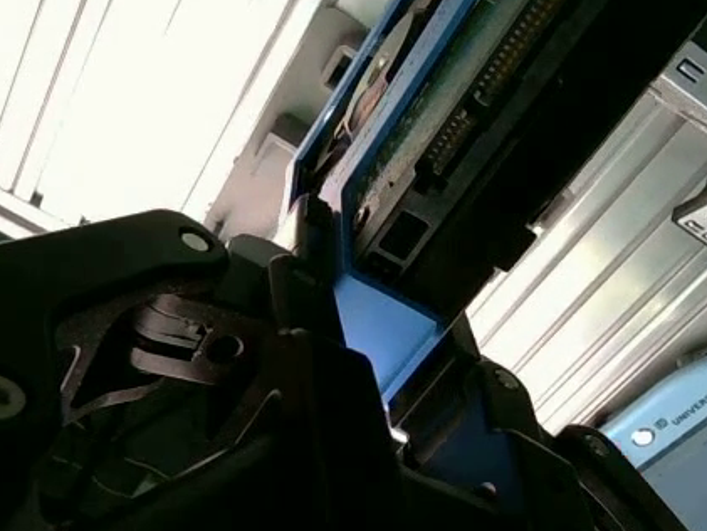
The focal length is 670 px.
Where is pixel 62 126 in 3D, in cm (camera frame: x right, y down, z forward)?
(-20.7, -9.9, 46.8)

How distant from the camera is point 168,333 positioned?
10.5 centimetres

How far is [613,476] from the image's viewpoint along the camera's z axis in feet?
0.379

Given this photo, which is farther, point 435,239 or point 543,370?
point 543,370

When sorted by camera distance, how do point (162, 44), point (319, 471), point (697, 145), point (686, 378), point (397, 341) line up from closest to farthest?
point (319, 471) < point (397, 341) < point (162, 44) < point (697, 145) < point (686, 378)

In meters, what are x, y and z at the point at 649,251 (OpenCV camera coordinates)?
(0.218, -0.010, 0.507)

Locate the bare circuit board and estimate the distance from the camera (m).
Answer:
(497, 71), 0.120 m

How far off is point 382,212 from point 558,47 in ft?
0.140

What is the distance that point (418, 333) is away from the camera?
0.133 metres

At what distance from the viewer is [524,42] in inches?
4.61

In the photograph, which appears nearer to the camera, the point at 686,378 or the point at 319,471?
the point at 319,471

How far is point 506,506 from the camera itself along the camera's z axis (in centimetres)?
9.4

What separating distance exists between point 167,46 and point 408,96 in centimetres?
34.3

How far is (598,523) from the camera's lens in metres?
0.112

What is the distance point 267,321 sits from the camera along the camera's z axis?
11.0 cm

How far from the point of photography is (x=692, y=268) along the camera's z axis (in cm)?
51.3

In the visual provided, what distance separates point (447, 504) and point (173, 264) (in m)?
0.053

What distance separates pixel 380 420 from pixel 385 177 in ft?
0.222
